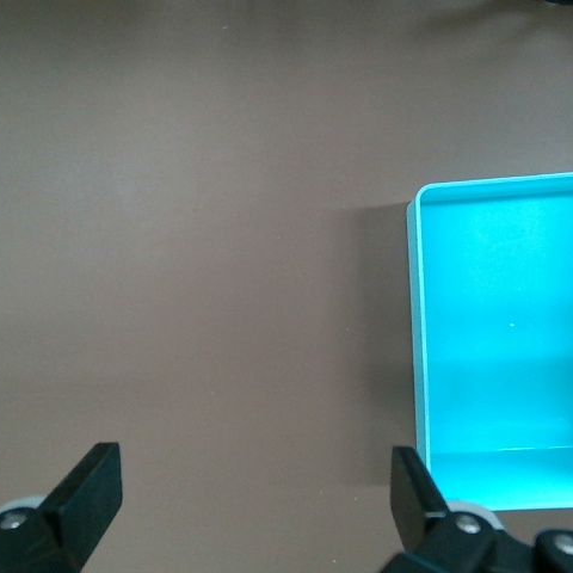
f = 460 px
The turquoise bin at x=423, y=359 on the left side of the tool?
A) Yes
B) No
B)
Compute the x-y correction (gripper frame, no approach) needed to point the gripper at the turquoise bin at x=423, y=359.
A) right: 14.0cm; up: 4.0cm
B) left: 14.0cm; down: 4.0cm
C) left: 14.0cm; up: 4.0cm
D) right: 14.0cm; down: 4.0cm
D)
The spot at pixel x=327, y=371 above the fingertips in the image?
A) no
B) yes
B)
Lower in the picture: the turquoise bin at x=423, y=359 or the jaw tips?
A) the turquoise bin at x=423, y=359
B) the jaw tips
B)
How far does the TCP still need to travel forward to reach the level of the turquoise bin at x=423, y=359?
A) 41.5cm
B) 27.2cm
B)
